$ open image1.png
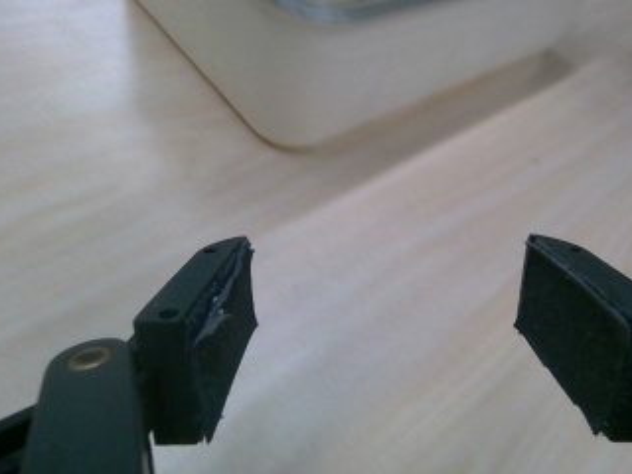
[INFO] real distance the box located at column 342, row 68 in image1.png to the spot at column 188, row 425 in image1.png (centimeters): 15.5
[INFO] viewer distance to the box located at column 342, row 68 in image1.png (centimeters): 18.3
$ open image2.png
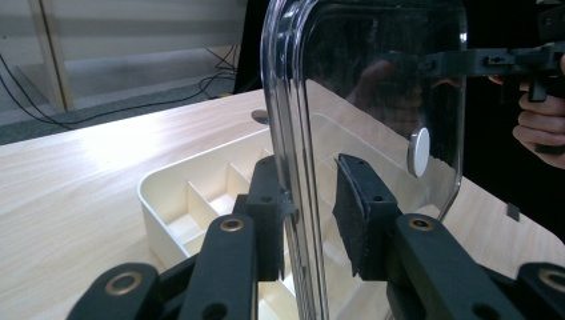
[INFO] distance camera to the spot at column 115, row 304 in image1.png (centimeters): 16.6
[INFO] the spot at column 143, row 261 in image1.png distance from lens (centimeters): 17.7
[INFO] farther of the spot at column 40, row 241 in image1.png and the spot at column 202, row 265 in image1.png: spot at column 40, row 241 in image1.png
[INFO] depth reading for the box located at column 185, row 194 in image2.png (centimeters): 31.6
